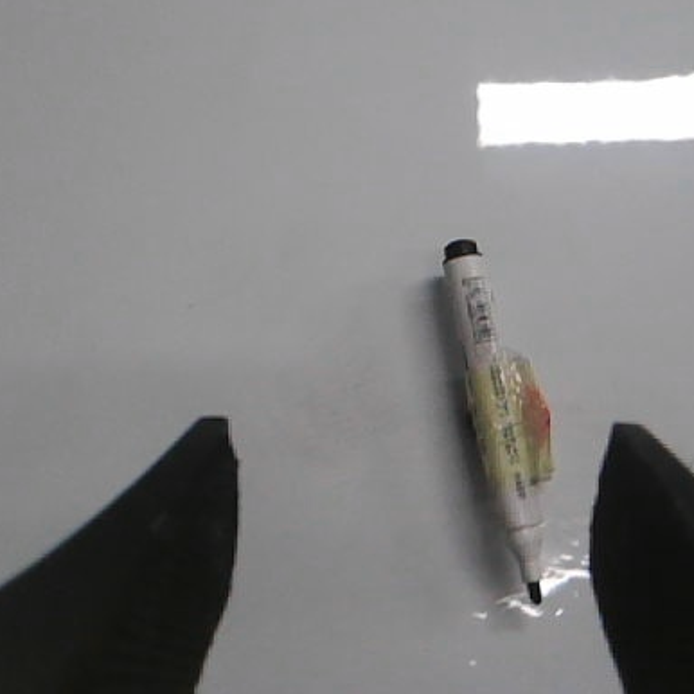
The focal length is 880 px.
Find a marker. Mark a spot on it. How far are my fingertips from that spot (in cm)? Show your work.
Where the fingertips would meet: pixel (417, 482), depth ≈ 11.6 cm
Marker: pixel (504, 396), depth ≈ 32.1 cm
Ahead = object depth - fingertip depth = 32.1 - 11.6 = 20.5 cm
Right of the fingertips ≈ 3.1 cm
Down from the fingertips ≈ 2.7 cm
Straight-line distance = √(ahead² + right² + down²) = √(20.5² + 3.1² + 2.7²) = 20.9 cm
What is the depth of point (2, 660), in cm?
6.4
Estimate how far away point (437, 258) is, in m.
0.36
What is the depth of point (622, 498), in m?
0.10
